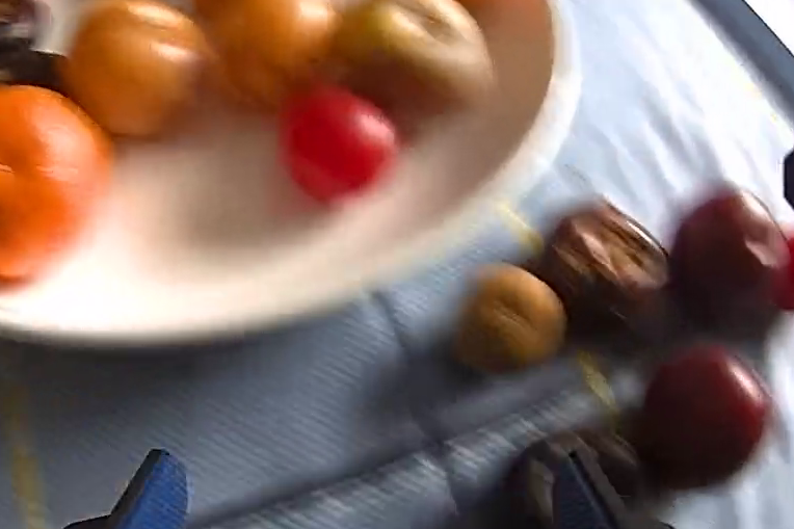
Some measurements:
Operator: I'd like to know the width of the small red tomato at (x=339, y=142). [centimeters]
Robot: approx. 2.8 cm
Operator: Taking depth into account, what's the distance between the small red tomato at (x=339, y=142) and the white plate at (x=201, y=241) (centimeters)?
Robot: approx. 4.5 cm
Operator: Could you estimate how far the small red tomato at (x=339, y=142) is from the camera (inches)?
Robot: approx. 6.2 in
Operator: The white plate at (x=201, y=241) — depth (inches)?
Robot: approx. 6.6 in
